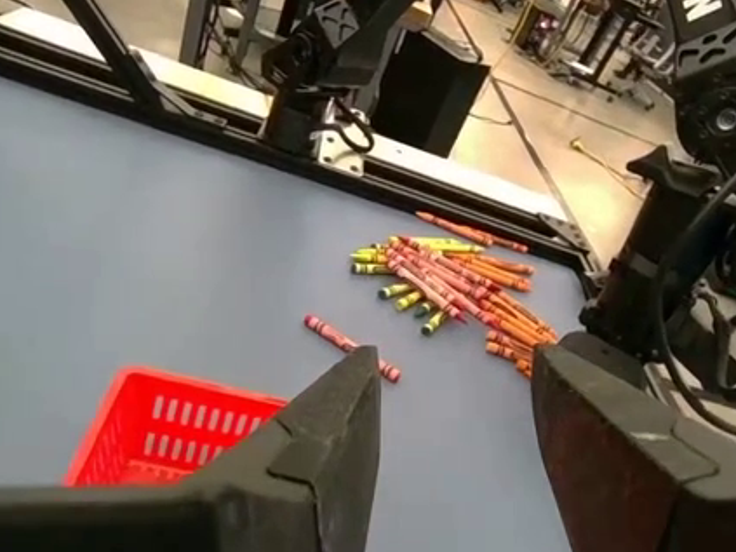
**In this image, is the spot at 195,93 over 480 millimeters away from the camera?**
Yes

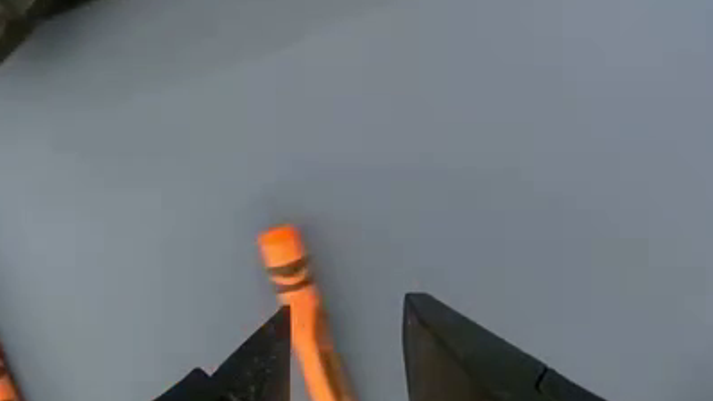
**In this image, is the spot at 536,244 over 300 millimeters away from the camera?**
No

